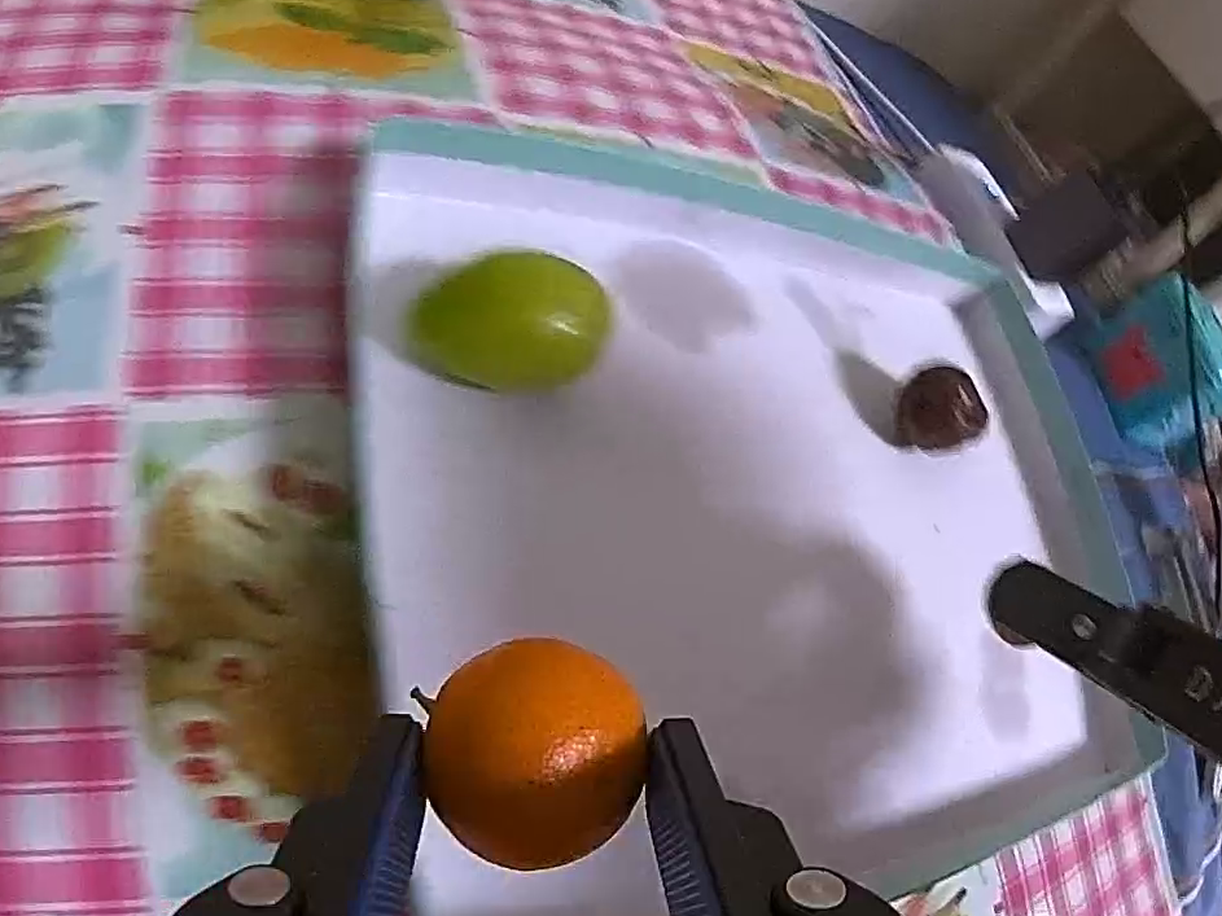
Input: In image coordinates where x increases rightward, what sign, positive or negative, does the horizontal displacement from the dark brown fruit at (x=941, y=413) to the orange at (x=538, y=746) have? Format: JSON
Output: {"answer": "negative"}
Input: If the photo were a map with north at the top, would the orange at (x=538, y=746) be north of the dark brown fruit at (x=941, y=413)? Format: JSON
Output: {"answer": "no"}
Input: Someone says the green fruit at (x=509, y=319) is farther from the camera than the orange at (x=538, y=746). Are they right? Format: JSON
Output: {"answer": "yes"}
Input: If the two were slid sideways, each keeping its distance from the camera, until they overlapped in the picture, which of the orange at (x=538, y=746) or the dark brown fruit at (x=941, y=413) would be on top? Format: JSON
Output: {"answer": "the orange"}
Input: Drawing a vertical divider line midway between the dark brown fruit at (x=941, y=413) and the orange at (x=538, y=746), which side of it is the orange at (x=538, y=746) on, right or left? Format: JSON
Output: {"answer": "left"}
